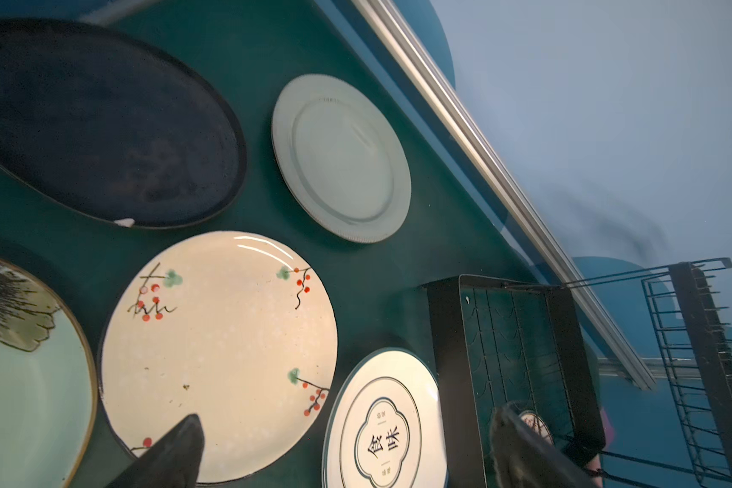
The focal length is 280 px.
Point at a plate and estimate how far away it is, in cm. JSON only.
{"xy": [219, 345], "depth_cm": 25.1}
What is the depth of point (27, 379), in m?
0.177
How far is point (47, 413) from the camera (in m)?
0.179
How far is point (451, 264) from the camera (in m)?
0.485
